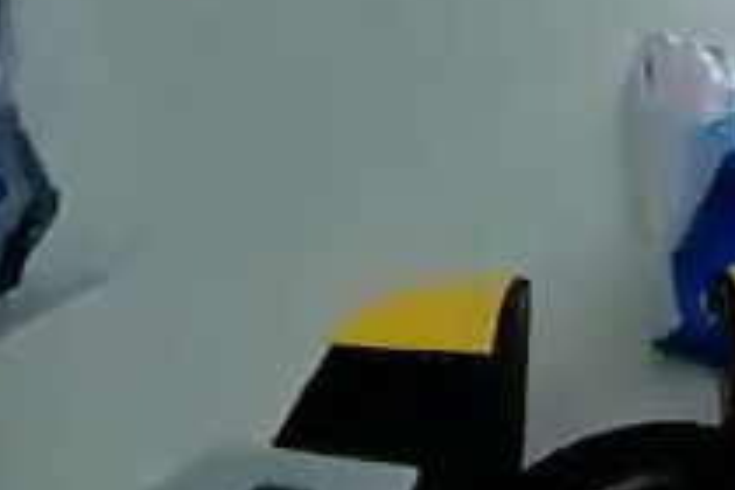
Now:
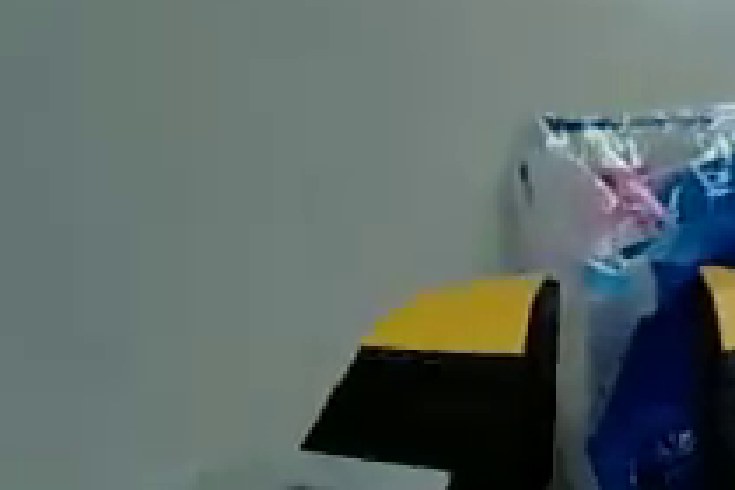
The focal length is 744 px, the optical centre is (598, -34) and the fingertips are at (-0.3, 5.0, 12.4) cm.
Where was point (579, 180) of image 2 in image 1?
[694, 67]
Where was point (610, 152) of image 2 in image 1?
[713, 63]
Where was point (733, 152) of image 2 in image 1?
out of view
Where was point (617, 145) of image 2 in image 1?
[718, 63]
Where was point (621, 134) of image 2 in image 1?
[720, 57]
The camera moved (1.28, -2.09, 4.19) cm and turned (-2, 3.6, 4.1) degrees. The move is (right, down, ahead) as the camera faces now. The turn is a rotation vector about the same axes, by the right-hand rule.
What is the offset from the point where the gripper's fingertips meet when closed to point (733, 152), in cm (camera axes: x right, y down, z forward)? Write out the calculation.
Match in image 1: out of view, so can't triangulate
Depth ≈ 17.0 cm
Right of the camera ≈ 3.2 cm
Down from the camera ≈ 4.4 cm
Offset = (right, down, depth) − fingertips = (3.2, 4.4, 17.0) − (-0.3, 5.0, 12.4) = (3.5, -0.6, 4.6) cm
If I closed now, would that point be between the fingertips? no
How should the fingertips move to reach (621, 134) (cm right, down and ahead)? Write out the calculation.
Match in image 1: (720, 57)
Lens distortion: small
Corrected for the turn = (720, 57) rotated by (2, -3.6, -4.1) degrees = (677, 23)
Disparity in y = 23 − 134 = -111 px
Pixels from centre = 23 − (-34) = 57 px
Depth = (focal length × move down − pixels from centre × move ahead) / disparity = (744 × (-2.09) − 57 × 4.19) / (-111) = (-1554.96 − 238.83) / (-111) = -1793.79 / (-111) = 16.2 cm
Right of the camera = (x − centre x) × depth / focal length = (621 − 598) × 16.2 / 744 = 0.5 cm
Down from the camera = (y − centre y) × depth / focal length = (134 − (-34)) × 16.2 / 744 = 3.7 cm
Offset = (right, down, depth) − fingertips = (0.5, 3.7, 16.2) − (-0.3, 5.0, 12.4) = (0.8, -1.3, 3.8) cm
If I closed now, would that point be between the fingertips? no
